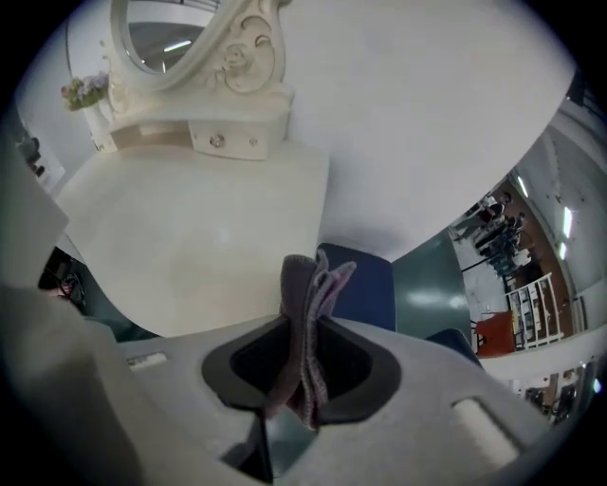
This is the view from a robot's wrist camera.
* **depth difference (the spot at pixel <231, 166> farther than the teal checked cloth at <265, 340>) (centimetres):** Not visible
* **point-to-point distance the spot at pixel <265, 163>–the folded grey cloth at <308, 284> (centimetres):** 25.7
